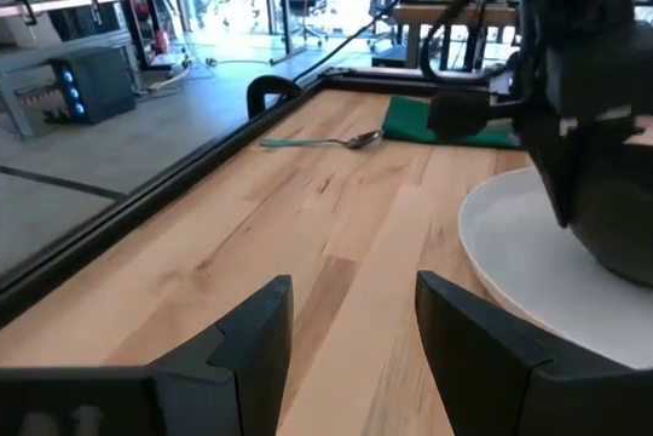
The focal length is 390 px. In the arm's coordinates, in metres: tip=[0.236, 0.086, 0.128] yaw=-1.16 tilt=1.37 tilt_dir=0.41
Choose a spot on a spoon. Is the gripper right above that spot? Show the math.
Spoon: at (367, 138)
Where the gripper would land: below the picture
Offset right in the picture ≈ 0.056 m
Offset up in the picture ≈ 0.426 m
Picture right, in the arm's axes = (cos(yaw), sin(yaw)) = (cos(-1.16), sin(-1.16)) = (0.399, -0.917)
Picture up, in the arm's axes = (-sin(yaw), cos(yaw)) = (0.917, 0.399)
Move = offset right × picture right + offset up × picture up = 0.056 × (0.399, -0.917) + 0.426 × (0.917, 0.399) = (0.413, 0.119) m
Target = tip + move = (0.236, 0.086) + (0.413, 0.119) = (0.649, 0.205) m
Length of the move = √(0.413² + 0.119²) = 0.430 m
Lined up (within 0.02 m)? 0.430 ≥ 0.02, so no
